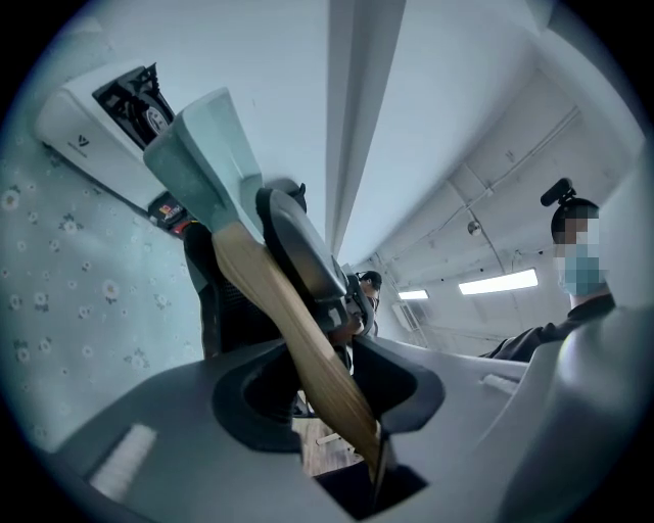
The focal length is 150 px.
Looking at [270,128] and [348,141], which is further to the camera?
[348,141]

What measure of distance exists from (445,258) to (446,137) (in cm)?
236.4

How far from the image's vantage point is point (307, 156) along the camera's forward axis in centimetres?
67.8

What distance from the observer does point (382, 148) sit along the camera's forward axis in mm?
649

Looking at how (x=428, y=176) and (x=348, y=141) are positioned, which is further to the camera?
(x=428, y=176)

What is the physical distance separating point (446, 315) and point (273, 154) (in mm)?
4418

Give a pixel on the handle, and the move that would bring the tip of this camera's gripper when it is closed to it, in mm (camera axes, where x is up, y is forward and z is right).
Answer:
(290, 321), offset (24, -36, -25)

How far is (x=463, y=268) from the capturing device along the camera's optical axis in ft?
6.999

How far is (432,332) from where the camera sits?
154.29 inches

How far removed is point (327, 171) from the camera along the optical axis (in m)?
0.842

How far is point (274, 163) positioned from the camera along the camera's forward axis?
2.052 feet

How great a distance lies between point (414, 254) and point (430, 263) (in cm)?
44.3

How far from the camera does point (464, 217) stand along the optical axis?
1.704 meters

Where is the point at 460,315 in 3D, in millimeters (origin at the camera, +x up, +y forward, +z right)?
(-1163, 2630, 2945)

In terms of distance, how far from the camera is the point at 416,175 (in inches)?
42.99

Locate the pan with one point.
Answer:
(205,152)

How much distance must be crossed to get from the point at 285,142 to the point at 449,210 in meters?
2.213

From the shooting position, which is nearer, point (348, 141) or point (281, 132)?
point (281, 132)

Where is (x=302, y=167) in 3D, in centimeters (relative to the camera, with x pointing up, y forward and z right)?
(49.6, 72.7, -11.5)
